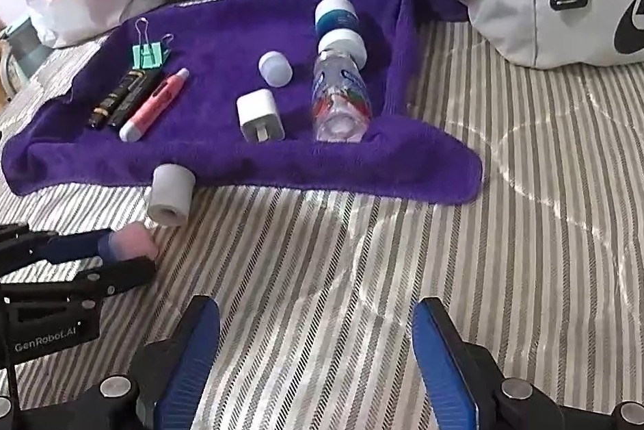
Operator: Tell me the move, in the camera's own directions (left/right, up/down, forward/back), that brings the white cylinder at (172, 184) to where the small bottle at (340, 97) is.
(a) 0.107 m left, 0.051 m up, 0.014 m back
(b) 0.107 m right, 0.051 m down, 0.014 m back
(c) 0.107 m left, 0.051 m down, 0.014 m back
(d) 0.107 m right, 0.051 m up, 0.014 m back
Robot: d
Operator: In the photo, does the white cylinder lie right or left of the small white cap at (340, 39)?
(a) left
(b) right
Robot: a
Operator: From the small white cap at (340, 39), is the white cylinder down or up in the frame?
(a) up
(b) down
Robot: b
